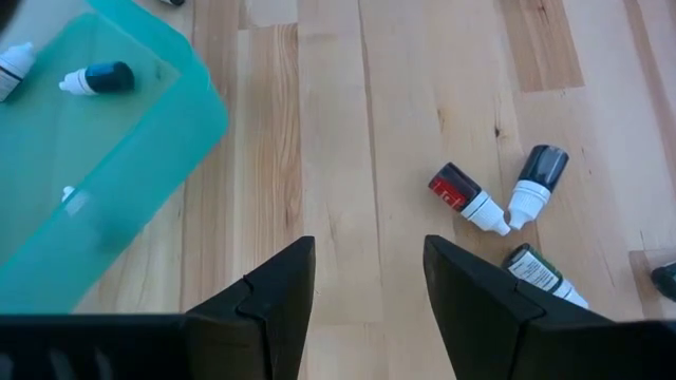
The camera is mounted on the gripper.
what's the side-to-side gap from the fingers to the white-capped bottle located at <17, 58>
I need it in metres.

Measured sideways from the fingers, the position of the white-capped bottle located at <17, 58> is 0.239 metres left.

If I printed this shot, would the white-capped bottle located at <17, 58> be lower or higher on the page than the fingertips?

In the shot, the white-capped bottle located at <17, 58> appears higher than the fingertips.

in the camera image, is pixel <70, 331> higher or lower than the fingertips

In the camera image, pixel <70, 331> appears lower than the fingertips.

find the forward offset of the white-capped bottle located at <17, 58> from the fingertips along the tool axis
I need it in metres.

Looking down the gripper's axis, the fingertips are behind the white-capped bottle located at <17, 58> by 0.161 metres.

